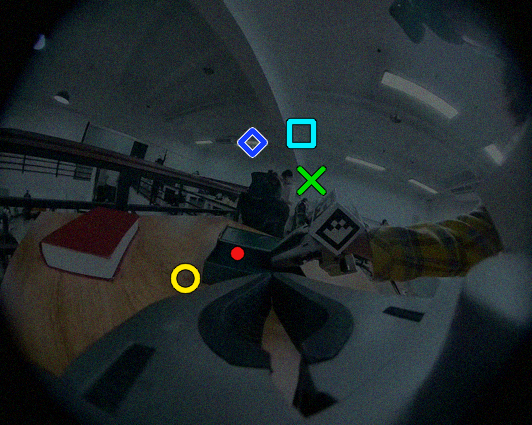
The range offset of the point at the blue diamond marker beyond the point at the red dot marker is 370.4 cm.
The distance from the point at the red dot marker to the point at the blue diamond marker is 450.9 cm.
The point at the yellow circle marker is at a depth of 22.2 cm.
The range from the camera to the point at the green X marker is 448.9 cm.
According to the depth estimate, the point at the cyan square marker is 253.2 cm from the camera.
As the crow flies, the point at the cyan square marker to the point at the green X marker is 222.7 cm.
